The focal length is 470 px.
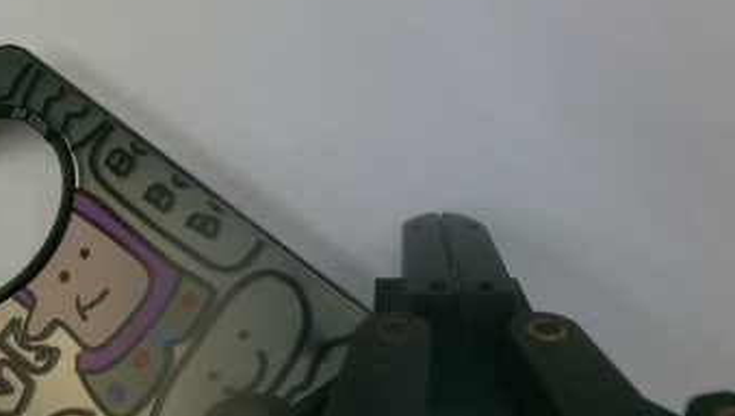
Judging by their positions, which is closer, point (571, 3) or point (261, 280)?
point (261, 280)

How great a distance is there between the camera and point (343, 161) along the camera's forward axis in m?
0.122

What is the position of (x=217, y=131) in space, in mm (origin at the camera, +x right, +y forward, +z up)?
(-40, 131, 21)

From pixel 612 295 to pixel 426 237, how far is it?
0.153 feet

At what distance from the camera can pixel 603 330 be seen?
9.9 centimetres

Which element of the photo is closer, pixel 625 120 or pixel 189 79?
pixel 625 120

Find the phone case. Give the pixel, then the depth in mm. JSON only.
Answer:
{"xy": [102, 323], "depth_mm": 99}

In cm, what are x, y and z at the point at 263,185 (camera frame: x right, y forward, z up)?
(-2.7, 12.4, 0.6)

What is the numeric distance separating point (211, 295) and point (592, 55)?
4.23 inches

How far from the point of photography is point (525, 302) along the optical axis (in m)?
0.077

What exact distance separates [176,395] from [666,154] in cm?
11.9

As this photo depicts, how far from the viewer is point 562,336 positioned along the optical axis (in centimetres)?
6.4

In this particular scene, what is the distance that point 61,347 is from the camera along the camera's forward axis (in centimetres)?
9.9

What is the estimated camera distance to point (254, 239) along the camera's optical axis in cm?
9.7

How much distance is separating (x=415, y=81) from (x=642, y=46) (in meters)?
0.058

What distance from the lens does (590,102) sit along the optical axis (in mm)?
114

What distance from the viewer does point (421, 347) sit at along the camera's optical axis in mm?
64

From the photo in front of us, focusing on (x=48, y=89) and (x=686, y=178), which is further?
(x=48, y=89)
